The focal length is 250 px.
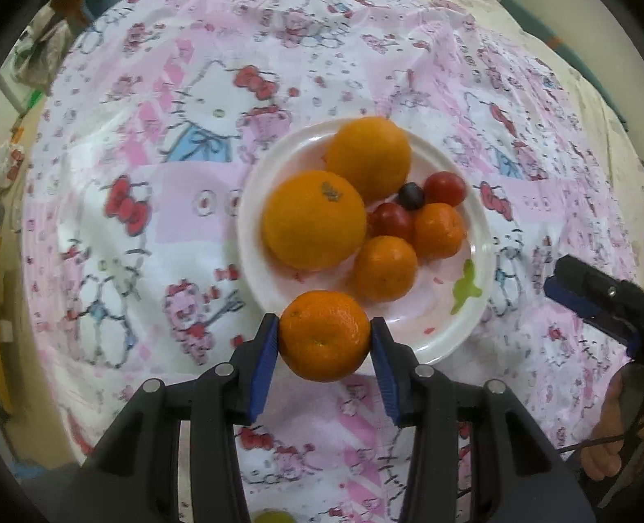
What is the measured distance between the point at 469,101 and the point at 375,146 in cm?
23.6

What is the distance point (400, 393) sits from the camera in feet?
0.225

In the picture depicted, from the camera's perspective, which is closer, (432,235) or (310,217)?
(310,217)

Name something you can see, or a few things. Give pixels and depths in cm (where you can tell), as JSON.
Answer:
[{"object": "white plate", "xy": [256, 267], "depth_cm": 14.5}, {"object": "red cherry tomato", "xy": [390, 222], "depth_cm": 16.9}, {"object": "dark grape", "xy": [411, 196], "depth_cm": 18.7}, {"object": "green grape", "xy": [272, 520]}, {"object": "hello kitty tablecloth", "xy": [117, 226], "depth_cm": 13.0}, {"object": "small mandarin", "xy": [385, 269], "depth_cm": 14.5}]

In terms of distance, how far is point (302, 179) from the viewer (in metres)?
0.137

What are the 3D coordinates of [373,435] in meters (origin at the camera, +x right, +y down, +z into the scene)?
(0.037, 0.128, 0.150)

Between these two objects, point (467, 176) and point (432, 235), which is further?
point (467, 176)

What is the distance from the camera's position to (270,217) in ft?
0.462

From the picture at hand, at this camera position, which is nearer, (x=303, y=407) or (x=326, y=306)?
(x=326, y=306)

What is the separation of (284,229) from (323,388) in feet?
0.347

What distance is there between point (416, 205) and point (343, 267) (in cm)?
7.8

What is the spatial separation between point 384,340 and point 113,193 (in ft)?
0.646

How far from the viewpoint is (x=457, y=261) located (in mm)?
188

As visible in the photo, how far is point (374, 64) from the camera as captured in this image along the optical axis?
216 millimetres

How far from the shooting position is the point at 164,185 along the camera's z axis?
147 millimetres

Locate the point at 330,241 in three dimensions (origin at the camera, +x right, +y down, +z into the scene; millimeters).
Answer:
(5, -11, 136)

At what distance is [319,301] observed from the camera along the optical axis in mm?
108

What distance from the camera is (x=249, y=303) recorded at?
151 mm
